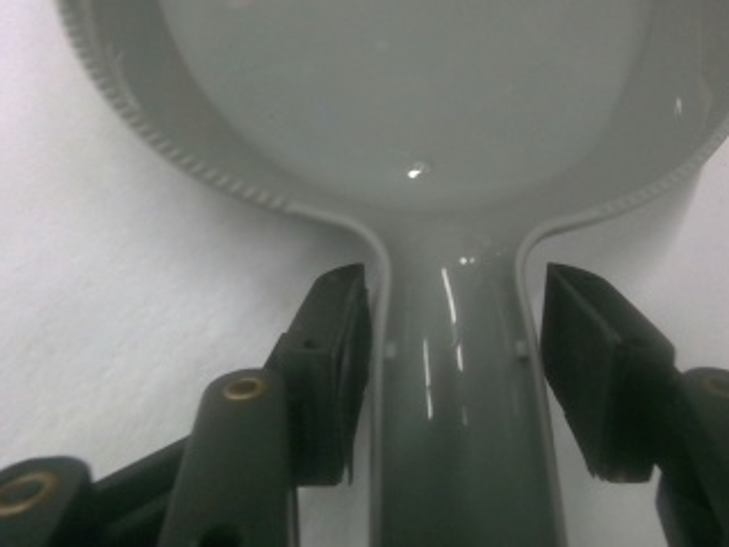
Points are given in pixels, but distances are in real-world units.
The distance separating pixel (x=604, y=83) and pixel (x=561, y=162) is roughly 36 mm.
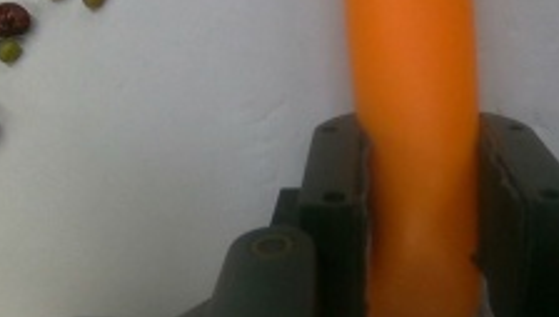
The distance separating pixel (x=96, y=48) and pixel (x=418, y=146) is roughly 76 mm.
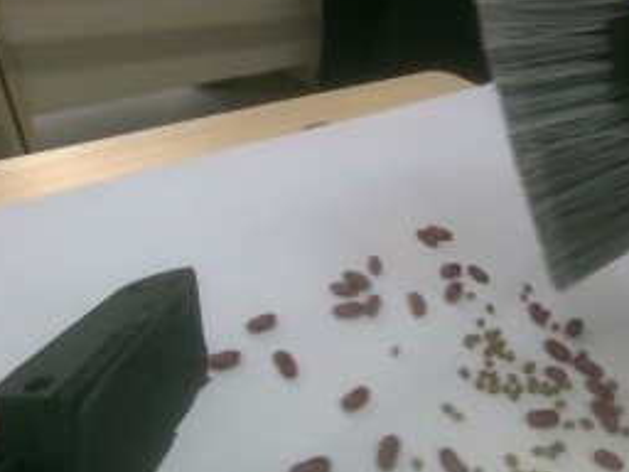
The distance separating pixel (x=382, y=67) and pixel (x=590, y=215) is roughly 1405 mm.
